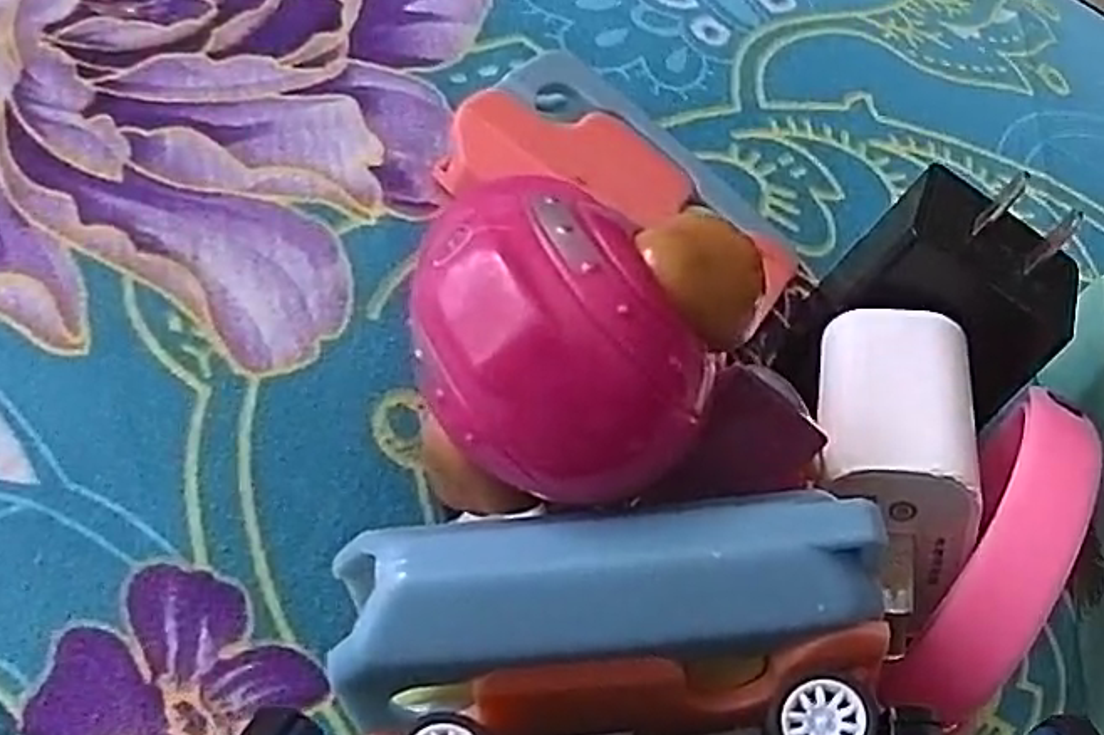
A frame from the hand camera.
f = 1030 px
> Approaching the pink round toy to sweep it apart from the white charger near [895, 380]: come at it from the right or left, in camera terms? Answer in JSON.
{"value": "right"}
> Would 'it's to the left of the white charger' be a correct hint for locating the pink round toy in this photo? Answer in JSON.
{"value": "yes"}
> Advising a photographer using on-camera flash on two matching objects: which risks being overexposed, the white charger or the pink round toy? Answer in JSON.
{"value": "the pink round toy"}
